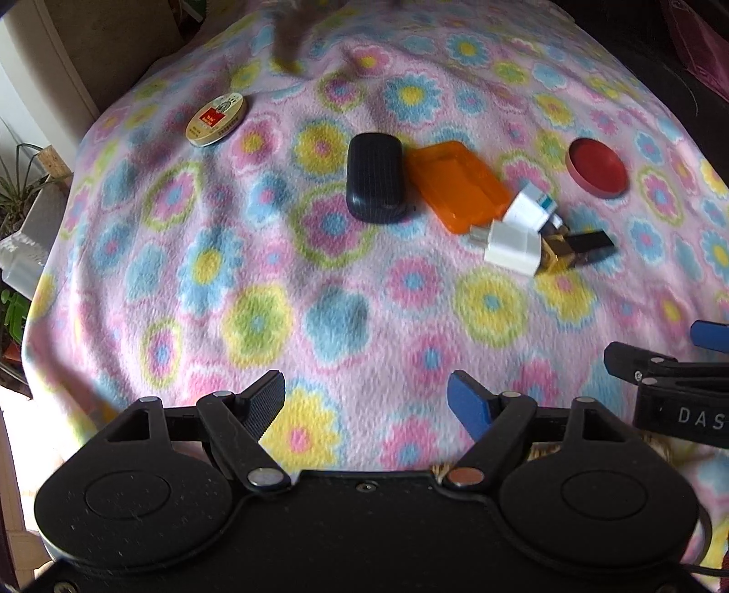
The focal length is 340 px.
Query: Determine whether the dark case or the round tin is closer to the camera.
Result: The dark case.
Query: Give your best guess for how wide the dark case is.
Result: Roughly 4.6 centimeters.
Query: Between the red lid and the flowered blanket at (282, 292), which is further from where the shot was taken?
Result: The red lid.
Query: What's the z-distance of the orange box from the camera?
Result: Roughly 25.0 centimeters.
